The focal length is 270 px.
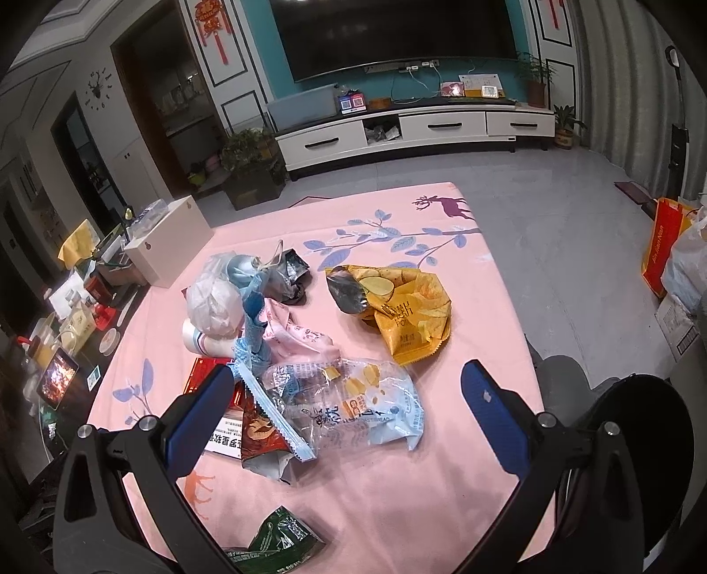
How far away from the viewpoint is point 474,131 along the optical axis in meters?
1.500

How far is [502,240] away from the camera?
0.958m

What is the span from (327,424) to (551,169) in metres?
1.929

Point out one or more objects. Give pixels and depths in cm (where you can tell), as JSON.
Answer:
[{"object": "black bin", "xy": [636, 459]}, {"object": "clear bread wrapper", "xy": [354, 402]}, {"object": "yellow chip bag", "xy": [407, 314], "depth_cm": 24.3}, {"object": "TV cabinet", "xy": [416, 128], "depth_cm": 155.3}]

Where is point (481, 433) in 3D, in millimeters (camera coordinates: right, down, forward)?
(116, 130, 195)

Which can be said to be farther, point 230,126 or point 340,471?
point 230,126

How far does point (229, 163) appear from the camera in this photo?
5.989 feet

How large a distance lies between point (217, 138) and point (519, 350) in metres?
3.882

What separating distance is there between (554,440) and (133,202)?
3560 mm

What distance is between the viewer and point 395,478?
187mm

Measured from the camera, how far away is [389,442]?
0.212m

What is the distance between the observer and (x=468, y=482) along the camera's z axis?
16.7cm

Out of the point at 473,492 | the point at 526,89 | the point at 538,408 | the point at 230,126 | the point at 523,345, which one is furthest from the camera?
the point at 230,126

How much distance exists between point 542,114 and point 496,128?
0.440m

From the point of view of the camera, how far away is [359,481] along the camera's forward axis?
0.192 metres

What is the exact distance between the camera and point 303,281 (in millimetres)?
393

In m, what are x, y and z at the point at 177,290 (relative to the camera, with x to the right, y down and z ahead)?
(-0.351, 0.009, 0.472)

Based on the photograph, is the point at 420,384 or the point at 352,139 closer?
the point at 420,384
